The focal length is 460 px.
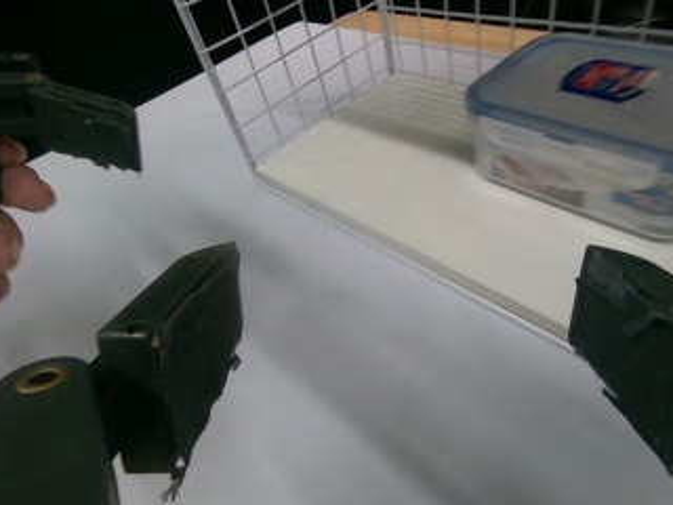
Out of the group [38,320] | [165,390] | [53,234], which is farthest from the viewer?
[53,234]

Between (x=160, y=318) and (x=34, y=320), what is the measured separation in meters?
0.27

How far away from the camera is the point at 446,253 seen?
0.23 m

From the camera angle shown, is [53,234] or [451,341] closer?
[451,341]

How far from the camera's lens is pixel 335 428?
19.3 centimetres

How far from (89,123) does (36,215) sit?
260 millimetres

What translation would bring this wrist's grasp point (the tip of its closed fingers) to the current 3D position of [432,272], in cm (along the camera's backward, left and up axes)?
(-12.4, -3.5, -0.4)

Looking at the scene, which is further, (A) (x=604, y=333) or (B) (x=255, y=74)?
(B) (x=255, y=74)

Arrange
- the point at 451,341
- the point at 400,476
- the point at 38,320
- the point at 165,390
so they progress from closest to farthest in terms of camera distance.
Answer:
the point at 165,390 → the point at 400,476 → the point at 451,341 → the point at 38,320

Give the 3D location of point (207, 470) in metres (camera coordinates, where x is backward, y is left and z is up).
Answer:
(-0.194, 0.054, -0.091)

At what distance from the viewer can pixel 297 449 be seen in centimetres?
19.1

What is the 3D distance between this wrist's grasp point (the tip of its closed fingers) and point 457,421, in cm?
10.0

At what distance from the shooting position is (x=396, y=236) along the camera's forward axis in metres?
0.24

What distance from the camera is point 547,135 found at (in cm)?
20.2

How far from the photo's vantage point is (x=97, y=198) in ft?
1.23

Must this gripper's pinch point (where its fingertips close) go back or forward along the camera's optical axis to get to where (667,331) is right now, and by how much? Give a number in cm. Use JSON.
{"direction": "back", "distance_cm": 4.5}

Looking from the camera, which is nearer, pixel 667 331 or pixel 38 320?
pixel 667 331

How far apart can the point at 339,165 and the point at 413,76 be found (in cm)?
12.3

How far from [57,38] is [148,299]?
65.3cm

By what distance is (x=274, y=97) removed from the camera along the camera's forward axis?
437 mm

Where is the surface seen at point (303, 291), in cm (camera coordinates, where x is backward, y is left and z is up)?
(-25.3, 1.7, -2.1)

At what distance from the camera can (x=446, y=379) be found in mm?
196

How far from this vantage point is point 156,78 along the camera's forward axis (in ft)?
2.15

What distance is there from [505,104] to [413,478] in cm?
17.3

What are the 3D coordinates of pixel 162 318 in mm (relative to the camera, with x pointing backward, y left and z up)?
(-67, 25, -10)

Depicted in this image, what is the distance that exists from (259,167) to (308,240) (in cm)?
7.8

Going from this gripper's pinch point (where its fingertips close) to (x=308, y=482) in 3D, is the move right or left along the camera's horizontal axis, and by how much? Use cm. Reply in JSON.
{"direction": "left", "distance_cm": 2.6}
